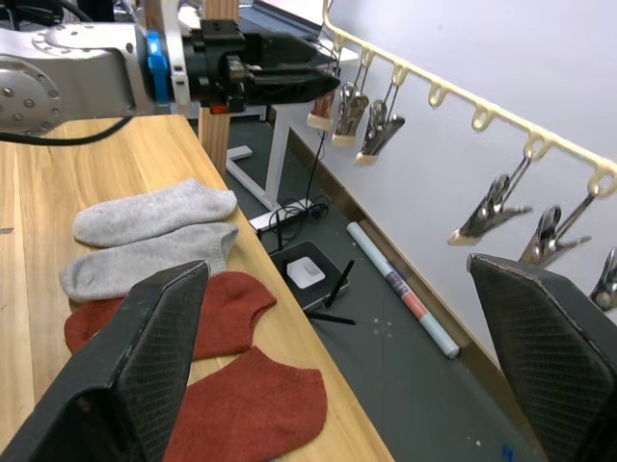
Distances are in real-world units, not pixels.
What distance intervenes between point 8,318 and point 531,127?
45.0cm

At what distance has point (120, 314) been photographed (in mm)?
72

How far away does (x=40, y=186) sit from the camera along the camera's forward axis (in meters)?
0.463

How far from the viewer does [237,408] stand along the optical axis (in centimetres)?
31.2

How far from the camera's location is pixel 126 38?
0.773ft

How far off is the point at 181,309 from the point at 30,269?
0.383 metres

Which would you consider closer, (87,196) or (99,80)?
(99,80)

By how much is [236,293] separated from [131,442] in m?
0.340

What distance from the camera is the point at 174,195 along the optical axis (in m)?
0.473

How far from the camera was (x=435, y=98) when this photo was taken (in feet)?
0.966

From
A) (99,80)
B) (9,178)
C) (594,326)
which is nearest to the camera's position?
(594,326)

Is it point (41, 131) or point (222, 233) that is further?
point (222, 233)

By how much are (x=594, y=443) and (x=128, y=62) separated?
0.901 ft

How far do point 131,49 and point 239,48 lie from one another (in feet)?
0.230

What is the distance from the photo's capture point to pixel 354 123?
33.0cm

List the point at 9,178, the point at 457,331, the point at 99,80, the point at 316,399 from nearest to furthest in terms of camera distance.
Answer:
1. the point at 99,80
2. the point at 316,399
3. the point at 9,178
4. the point at 457,331

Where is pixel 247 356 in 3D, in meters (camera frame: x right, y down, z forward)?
(-0.058, 0.119, 0.348)

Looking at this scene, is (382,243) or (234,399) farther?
(382,243)

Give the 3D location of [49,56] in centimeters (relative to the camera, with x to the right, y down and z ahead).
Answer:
(-15.0, -10.0, 21.4)

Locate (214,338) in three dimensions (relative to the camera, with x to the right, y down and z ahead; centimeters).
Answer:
(-9.0, 10.4, 35.5)

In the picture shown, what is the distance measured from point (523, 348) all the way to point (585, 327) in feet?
0.057

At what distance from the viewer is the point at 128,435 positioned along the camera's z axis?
6.3 cm

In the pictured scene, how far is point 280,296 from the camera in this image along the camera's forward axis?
1.361 feet
